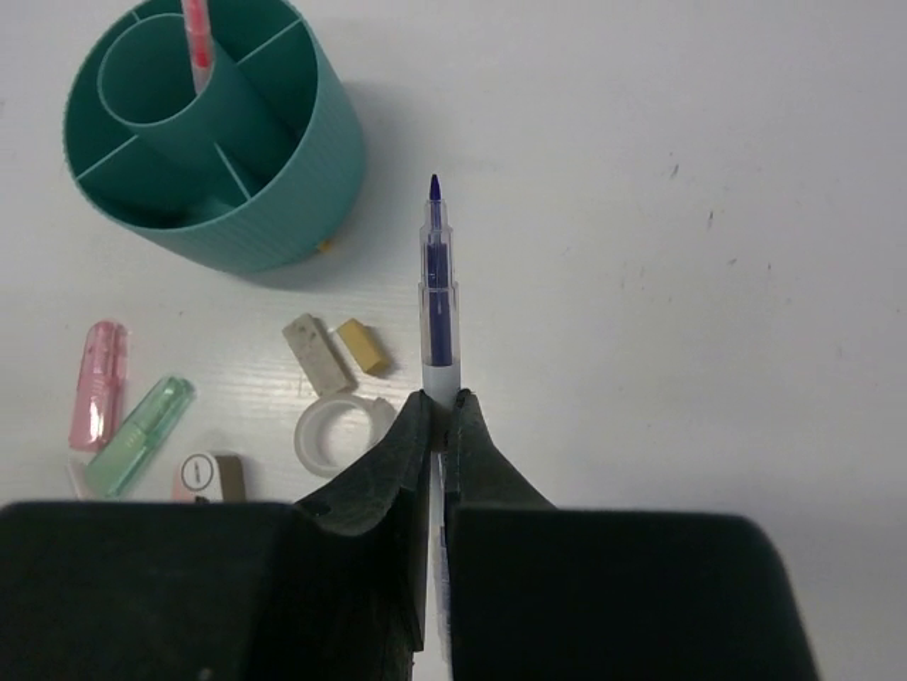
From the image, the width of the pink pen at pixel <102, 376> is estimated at 27 mm.
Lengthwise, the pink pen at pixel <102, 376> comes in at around 85 mm.
